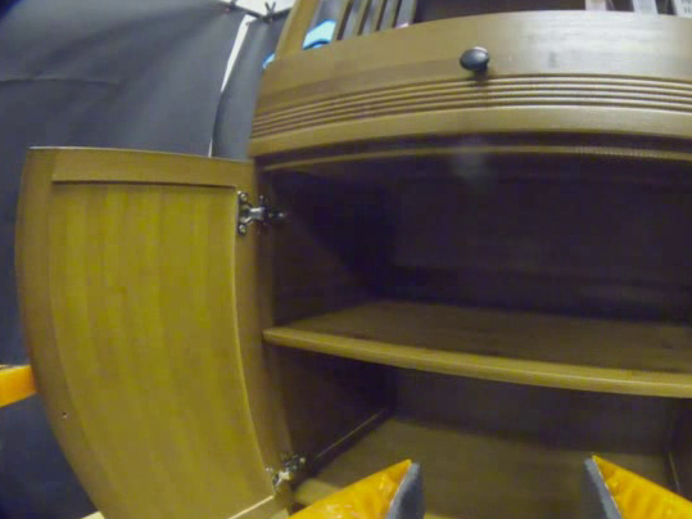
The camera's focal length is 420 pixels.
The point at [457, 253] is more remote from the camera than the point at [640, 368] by 15 inches.
